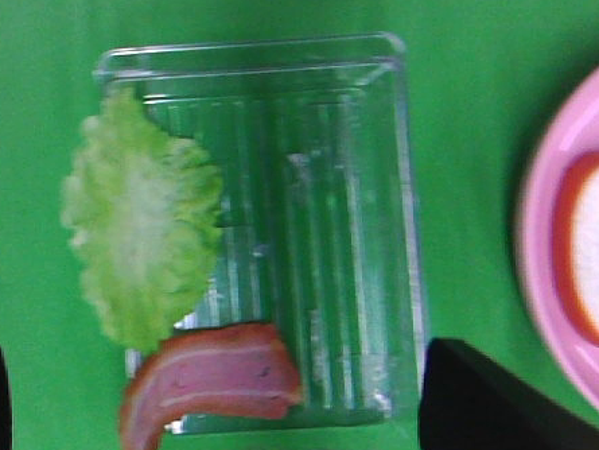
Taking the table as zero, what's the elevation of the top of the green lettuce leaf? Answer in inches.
around 3.5 inches
